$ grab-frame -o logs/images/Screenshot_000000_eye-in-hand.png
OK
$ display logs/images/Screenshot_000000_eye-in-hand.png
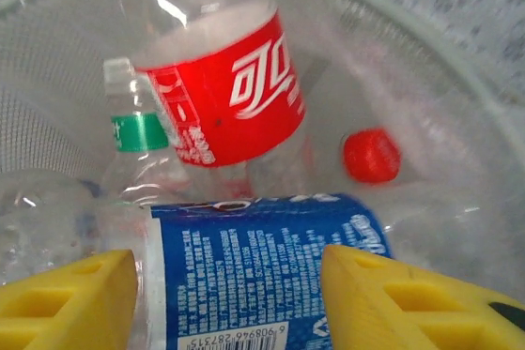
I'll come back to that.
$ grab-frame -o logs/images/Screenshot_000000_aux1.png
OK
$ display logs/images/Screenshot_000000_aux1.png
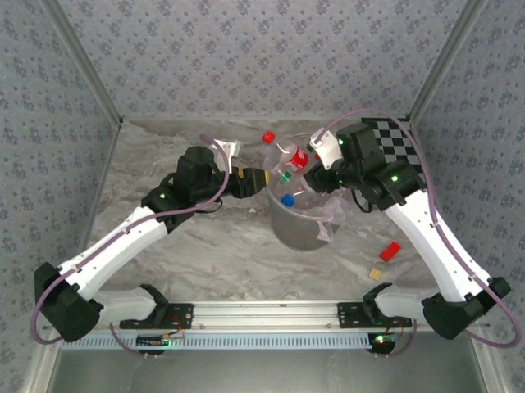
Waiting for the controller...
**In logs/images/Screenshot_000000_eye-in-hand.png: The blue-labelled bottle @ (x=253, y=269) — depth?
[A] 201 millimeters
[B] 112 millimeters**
B

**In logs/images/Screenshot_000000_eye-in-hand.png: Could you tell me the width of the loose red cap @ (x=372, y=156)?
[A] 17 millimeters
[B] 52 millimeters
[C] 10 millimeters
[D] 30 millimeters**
D

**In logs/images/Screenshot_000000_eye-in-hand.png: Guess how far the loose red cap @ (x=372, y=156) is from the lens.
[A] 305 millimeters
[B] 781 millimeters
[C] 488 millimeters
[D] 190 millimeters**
D

